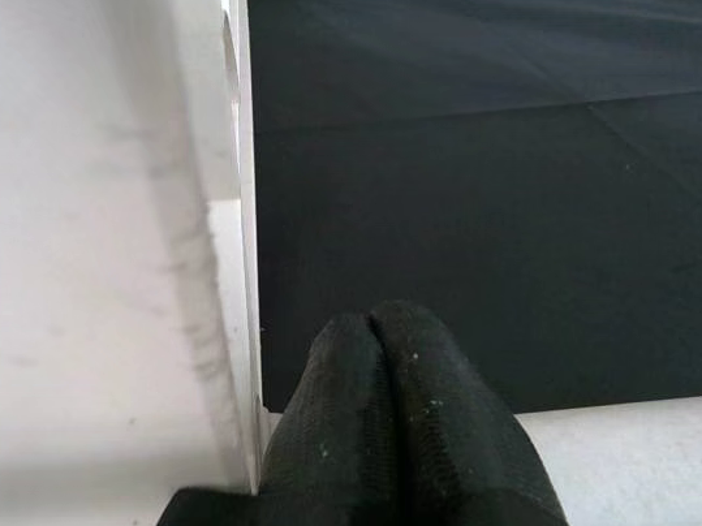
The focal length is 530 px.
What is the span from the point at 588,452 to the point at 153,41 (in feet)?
0.340

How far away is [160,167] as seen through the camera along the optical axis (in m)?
0.060

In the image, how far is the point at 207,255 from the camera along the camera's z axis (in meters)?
0.066

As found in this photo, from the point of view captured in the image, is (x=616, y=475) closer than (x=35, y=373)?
No

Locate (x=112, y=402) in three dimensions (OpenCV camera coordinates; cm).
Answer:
(-3.1, 1.8, 6.9)

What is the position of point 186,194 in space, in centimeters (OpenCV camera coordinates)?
(-1.9, -0.8, 6.2)

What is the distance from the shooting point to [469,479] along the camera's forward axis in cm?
6.6

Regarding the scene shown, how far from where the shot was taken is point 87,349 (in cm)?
6.6

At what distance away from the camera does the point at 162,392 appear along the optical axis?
2.70 inches

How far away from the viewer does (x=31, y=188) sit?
6.1cm

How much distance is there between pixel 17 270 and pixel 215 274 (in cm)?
2.3

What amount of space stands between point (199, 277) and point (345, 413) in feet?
0.080

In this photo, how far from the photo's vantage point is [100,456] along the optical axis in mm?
74

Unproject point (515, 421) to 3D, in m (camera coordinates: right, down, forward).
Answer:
(0.021, 0.020, 0.068)

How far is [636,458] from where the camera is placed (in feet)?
0.357

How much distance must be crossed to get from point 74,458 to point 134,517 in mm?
14

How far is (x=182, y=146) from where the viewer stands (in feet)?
0.198

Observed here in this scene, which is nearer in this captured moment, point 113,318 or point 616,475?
point 113,318

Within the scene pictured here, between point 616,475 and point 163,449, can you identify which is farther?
point 616,475
